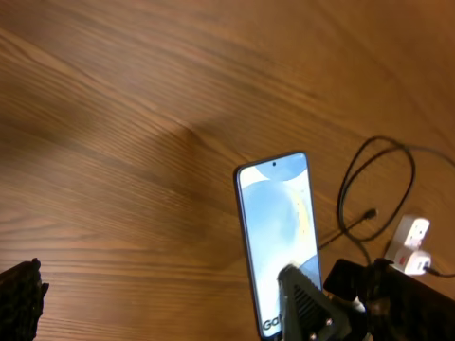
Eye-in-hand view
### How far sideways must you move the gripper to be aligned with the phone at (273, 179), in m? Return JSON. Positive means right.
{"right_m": 0.066}

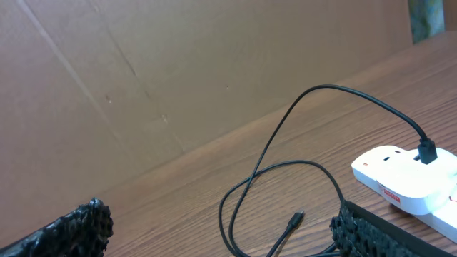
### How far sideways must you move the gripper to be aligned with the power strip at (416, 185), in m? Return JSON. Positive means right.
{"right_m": 0.181}

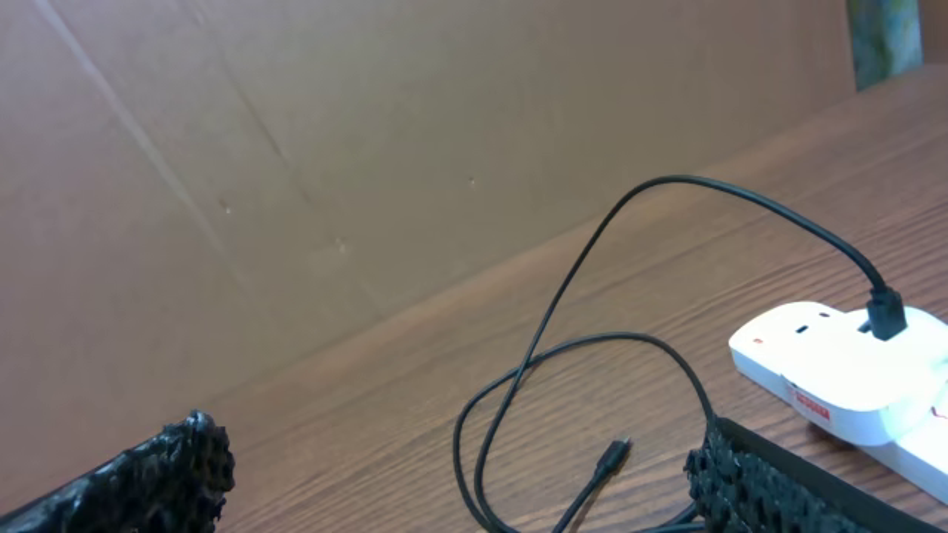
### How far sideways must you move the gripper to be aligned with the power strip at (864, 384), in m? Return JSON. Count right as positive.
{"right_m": 0.181}

